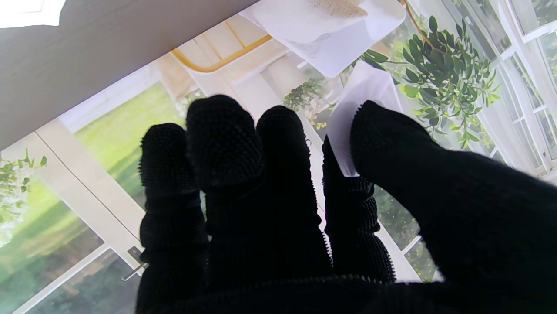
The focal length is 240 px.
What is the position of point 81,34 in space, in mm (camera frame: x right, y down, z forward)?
(-211, -125, 243)

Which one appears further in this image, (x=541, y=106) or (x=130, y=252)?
(x=541, y=106)

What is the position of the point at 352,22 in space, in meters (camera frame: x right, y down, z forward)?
(0.148, -0.288, 0.515)

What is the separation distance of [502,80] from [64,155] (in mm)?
1036

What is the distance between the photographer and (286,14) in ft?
1.576

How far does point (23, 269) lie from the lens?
0.395m

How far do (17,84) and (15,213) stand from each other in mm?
272

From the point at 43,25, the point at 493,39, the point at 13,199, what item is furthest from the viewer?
the point at 493,39

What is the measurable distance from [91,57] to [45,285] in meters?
0.404

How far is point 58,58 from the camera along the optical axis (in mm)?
256

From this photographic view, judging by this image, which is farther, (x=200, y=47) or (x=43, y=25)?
(x=200, y=47)

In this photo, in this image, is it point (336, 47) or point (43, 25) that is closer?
point (43, 25)

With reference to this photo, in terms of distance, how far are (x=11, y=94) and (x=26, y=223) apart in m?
0.259

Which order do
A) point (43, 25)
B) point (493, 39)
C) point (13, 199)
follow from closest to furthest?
point (43, 25) → point (13, 199) → point (493, 39)

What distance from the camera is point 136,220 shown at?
1.411 feet

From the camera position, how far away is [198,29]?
1.364 ft

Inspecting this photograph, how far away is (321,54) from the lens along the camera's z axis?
0.491 m

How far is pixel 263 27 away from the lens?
468 mm

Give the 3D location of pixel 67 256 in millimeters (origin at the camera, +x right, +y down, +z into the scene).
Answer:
(-381, 178, 411)

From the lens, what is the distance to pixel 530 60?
2.284 feet

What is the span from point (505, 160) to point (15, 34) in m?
0.956

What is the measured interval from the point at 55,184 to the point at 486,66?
1.003 m

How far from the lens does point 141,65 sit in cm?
40.8
